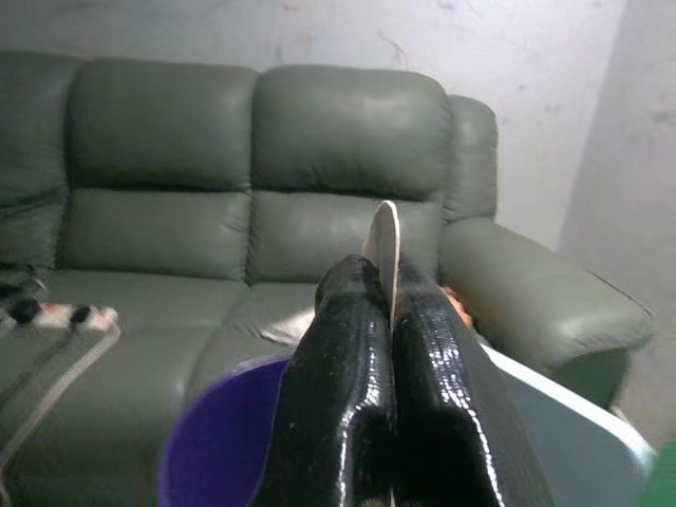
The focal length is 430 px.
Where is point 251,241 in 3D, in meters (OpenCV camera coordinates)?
(-0.234, -0.013, 1.160)

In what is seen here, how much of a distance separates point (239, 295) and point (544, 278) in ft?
2.246

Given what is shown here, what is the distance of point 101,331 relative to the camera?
0.855 metres

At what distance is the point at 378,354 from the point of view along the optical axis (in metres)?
0.061

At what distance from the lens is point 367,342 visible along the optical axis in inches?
2.44

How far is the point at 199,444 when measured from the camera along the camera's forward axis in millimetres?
463

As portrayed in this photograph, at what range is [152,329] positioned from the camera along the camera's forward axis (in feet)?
2.874

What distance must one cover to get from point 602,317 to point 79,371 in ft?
3.050

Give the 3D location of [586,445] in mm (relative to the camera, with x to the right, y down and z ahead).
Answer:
(237, 190, 410)

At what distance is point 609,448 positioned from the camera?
395 millimetres

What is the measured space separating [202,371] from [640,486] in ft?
2.093

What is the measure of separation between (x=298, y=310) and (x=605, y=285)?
0.630 m

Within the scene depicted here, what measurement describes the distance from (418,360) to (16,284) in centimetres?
122.9

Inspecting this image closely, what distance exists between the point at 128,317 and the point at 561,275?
0.903 metres

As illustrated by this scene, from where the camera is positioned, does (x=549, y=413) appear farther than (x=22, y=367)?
No

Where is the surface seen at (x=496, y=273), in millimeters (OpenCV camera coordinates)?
(338, 57, 920)

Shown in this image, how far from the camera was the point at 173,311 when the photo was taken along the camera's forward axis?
3.086ft

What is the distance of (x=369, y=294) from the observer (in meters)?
0.072

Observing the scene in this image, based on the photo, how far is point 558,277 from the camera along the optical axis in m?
0.863
